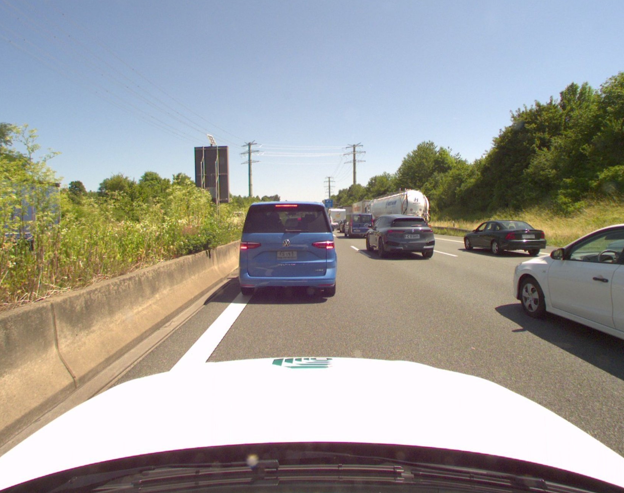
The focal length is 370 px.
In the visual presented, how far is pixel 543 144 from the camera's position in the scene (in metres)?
34.7

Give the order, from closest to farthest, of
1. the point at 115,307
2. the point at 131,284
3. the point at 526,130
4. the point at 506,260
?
the point at 115,307 < the point at 131,284 < the point at 506,260 < the point at 526,130

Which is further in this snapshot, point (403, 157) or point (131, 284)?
point (403, 157)

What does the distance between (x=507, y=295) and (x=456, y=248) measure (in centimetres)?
1186

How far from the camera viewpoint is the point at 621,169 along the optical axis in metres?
25.3

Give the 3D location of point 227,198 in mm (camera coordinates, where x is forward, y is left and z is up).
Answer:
(13584, 3179, 1799)

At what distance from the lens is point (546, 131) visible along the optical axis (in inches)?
1396

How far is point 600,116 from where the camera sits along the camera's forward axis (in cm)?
3088

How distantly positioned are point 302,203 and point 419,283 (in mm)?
3669

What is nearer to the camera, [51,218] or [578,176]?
[51,218]

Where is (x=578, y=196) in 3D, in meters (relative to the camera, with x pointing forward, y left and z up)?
(27.94, -19.64, 3.73)

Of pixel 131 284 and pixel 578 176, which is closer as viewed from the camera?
pixel 131 284

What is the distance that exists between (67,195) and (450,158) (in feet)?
227

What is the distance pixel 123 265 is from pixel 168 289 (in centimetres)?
128

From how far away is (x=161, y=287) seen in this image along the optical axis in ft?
19.4

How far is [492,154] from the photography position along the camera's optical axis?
39291mm

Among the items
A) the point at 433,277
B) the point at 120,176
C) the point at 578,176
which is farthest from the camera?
the point at 120,176

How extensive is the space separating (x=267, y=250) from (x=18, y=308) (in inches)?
163

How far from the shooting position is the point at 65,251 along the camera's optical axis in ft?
13.9

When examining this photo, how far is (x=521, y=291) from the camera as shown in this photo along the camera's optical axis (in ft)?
20.1

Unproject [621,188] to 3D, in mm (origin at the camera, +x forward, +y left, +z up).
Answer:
(25219, -20534, 3896)

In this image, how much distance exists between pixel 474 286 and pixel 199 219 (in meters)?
6.59

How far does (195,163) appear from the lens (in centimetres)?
1342
